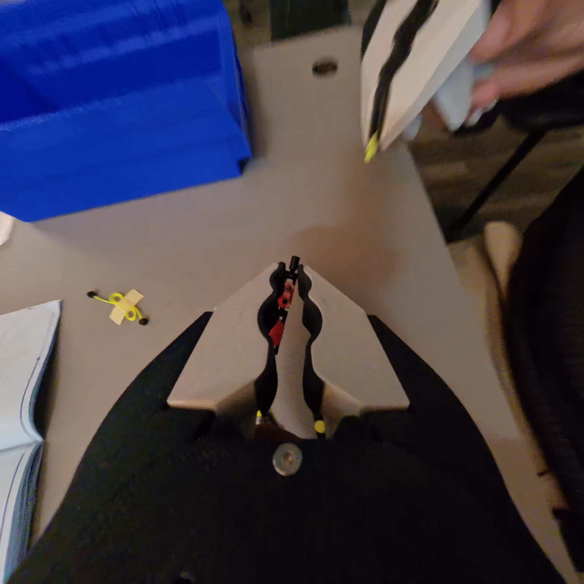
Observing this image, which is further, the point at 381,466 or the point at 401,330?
the point at 401,330

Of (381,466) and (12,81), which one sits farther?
(12,81)

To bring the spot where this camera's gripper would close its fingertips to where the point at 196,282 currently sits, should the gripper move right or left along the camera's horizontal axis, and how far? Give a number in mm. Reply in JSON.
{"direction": "left", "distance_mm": 94}

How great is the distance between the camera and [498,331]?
235mm

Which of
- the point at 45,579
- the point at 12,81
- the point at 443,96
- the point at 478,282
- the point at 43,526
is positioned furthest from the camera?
the point at 12,81

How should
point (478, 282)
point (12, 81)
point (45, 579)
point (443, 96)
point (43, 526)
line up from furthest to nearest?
1. point (12, 81)
2. point (478, 282)
3. point (43, 526)
4. point (443, 96)
5. point (45, 579)

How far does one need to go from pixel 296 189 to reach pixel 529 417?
0.940 feet

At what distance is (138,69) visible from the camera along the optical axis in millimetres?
322

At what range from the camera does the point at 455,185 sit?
1.056 meters

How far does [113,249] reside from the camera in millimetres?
265

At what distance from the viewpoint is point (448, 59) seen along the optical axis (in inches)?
4.39

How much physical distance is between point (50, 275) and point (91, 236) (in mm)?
58

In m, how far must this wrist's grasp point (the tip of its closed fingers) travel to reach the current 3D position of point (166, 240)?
0.177

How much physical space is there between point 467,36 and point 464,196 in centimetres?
116.5

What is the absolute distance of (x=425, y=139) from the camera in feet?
3.805

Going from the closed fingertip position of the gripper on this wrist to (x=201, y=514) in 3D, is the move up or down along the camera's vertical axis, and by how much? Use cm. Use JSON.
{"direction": "down", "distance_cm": 5.3}

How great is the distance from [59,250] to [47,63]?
0.799 feet

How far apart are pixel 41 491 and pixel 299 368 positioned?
223mm

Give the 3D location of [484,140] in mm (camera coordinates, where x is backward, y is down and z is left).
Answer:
(-1121, -694, -882)

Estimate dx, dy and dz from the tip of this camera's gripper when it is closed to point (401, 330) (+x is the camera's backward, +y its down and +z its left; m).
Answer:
(-0.050, 0.046, -0.090)

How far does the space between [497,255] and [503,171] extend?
0.660m

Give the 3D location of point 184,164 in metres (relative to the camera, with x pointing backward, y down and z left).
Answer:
(-0.247, -0.128, 0.109)

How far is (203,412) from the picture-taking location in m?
0.063

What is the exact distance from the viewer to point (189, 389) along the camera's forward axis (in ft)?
0.222

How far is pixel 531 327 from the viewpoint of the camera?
21.0 cm

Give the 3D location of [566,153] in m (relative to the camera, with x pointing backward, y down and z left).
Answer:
(-1.054, -0.596, -1.181)

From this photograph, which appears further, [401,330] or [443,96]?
[401,330]
